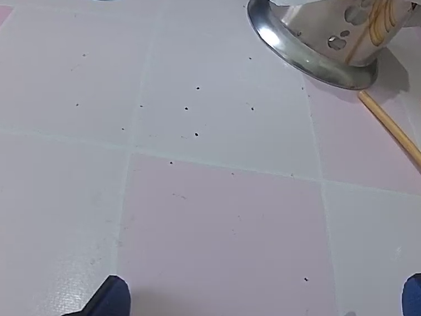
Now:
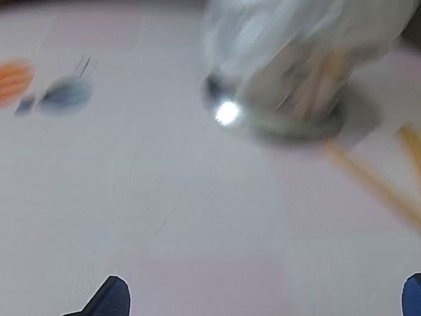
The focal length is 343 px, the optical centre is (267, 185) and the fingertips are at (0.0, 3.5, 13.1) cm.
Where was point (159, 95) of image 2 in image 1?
[200, 7]
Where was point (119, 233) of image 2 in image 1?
[142, 137]
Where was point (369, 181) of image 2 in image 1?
[395, 138]
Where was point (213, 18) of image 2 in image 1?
out of view
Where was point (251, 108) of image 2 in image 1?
[292, 39]
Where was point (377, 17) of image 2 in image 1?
out of view
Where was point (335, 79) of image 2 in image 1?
[378, 35]
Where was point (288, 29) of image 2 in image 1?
out of view
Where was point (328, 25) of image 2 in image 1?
out of view
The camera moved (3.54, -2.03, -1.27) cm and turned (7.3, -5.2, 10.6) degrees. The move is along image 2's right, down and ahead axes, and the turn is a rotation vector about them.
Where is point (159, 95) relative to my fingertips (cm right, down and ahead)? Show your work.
Same point in image 1: (200, 7)
Lens distortion: too large to triangulate
Estimated depth ≈ 24.9 cm
Right of the camera ≈ -8.3 cm
Down from the camera ≈ -6.9 cm
From the fingertips = (right, down, depth) - fingertips = (-8.3, -6.9, 24.9) - (0.0, 3.5, 13.1) = (-8.3, -10.4, 11.8) cm
Between the fingers? no
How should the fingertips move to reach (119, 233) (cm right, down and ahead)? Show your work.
Same point in image 1: (142, 137)
Lens distortion: too large to triangulate
Estimated depth ≈ 17.1 cm
Right of the camera ≈ -7.9 cm
Down from the camera ≈ 2.6 cm
From the fingertips = (right, down, depth) - fingertips = (-7.9, 2.6, 17.1) - (0.0, 3.5, 13.1) = (-7.9, -0.9, 4.0) cm
Between the fingers? no
